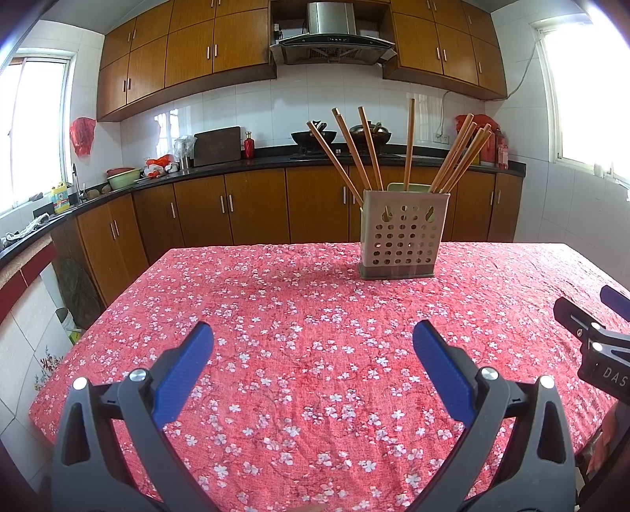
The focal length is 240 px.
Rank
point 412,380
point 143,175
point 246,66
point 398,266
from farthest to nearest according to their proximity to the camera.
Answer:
point 143,175 → point 246,66 → point 398,266 → point 412,380

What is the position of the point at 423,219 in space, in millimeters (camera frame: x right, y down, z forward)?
(163, -56, 333)

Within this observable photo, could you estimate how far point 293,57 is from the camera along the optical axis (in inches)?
53.91

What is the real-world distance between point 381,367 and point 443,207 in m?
0.247

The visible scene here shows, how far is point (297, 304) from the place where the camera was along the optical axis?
0.330 meters

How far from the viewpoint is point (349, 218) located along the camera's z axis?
152.4cm

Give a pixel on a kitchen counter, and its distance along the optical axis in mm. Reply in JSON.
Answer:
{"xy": [236, 165], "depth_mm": 1425}

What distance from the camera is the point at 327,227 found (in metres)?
1.544

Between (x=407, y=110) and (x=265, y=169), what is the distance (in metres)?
1.370

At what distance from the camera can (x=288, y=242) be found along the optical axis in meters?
1.577

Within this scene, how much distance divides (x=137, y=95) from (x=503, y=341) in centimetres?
237.1

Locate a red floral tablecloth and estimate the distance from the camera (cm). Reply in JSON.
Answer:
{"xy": [295, 354], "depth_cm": 24.6}

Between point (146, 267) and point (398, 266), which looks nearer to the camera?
point (398, 266)

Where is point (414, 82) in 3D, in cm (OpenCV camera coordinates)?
(87.6, -151.9, 156.3)

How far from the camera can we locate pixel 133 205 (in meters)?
1.379

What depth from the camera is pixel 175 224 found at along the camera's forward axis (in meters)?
1.474

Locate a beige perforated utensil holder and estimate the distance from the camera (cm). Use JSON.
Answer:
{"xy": [404, 236], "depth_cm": 34.8}

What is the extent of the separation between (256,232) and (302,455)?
4.838 ft

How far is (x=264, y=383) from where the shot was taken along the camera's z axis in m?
0.210

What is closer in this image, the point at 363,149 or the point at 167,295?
the point at 167,295
